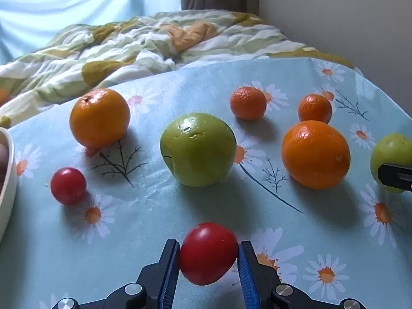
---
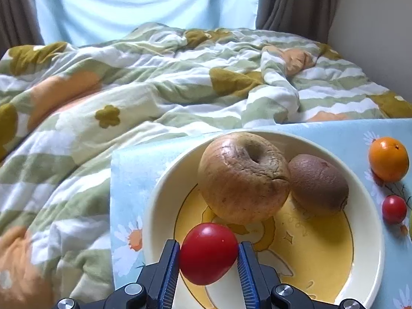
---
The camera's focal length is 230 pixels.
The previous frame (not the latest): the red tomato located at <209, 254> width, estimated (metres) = 0.03
